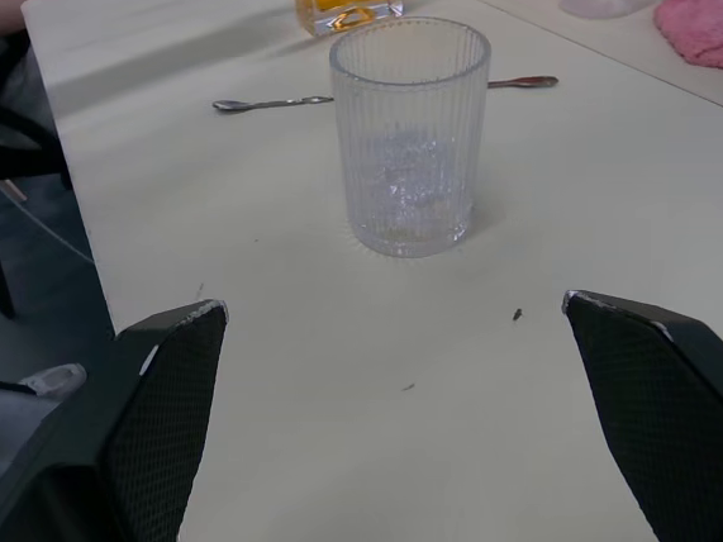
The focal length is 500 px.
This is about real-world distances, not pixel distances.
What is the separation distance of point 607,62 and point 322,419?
0.349m

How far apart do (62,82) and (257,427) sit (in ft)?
1.228

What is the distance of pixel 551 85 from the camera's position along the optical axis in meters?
0.360

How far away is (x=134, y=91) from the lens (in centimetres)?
39.4

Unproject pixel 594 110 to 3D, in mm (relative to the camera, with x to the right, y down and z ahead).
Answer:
(155, -107, 334)

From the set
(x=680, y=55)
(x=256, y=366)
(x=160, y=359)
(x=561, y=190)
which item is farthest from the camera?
(x=680, y=55)

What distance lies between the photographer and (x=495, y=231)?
0.261 metres

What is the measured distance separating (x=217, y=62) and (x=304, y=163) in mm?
177

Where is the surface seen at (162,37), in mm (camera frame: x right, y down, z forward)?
(-187, -220, 464)

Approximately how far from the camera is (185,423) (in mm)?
78

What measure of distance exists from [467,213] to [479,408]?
0.343 ft

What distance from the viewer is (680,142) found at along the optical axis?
301 mm

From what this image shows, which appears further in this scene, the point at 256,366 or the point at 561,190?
the point at 561,190

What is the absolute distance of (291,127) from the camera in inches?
13.48

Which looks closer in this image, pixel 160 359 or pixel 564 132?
pixel 160 359

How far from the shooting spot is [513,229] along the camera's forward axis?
0.261 m

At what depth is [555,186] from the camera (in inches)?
11.09

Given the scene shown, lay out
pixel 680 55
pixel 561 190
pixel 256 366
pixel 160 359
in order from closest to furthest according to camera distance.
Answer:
pixel 160 359 < pixel 256 366 < pixel 561 190 < pixel 680 55

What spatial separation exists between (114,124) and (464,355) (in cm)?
30.3

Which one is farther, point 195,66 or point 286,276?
point 195,66

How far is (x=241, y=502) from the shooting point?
173 millimetres

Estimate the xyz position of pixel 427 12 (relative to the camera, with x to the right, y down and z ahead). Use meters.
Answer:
(0.062, -0.242, 0.468)

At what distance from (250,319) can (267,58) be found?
0.915ft
